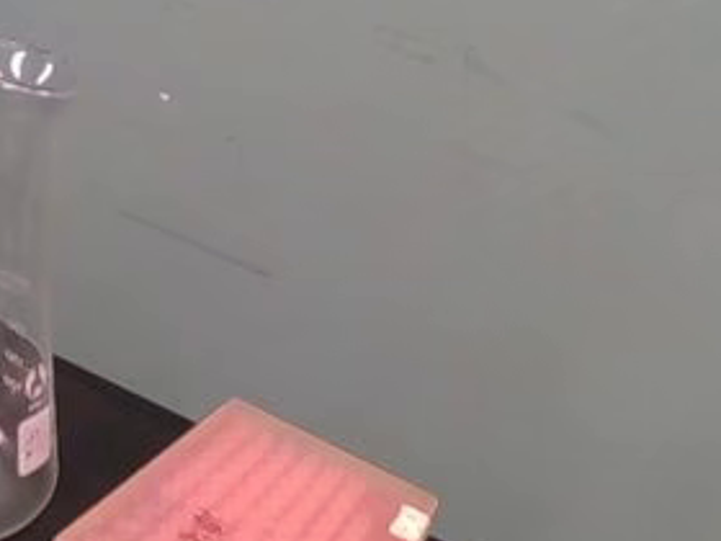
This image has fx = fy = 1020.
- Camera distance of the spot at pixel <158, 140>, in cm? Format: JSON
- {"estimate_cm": 68.7}
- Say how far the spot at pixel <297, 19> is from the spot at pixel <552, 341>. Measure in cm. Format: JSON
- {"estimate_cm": 25.6}
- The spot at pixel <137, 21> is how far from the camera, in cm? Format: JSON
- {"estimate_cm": 67.1}
